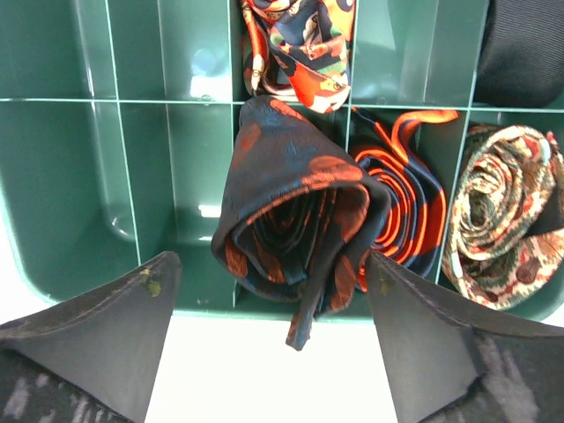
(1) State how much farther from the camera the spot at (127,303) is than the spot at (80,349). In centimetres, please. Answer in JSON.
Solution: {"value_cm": 2.3}
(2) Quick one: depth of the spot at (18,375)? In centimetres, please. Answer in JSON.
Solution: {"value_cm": 6.0}
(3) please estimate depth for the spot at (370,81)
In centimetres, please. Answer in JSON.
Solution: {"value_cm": 23.2}
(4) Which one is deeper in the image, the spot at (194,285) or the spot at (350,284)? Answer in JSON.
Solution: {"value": "spot at (194,285)"}
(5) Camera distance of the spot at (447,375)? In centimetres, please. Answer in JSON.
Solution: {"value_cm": 7.6}
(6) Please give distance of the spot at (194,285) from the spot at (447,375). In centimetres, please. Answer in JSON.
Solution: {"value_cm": 18.1}
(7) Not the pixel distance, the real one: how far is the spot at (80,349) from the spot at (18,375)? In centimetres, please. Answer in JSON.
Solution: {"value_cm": 1.8}
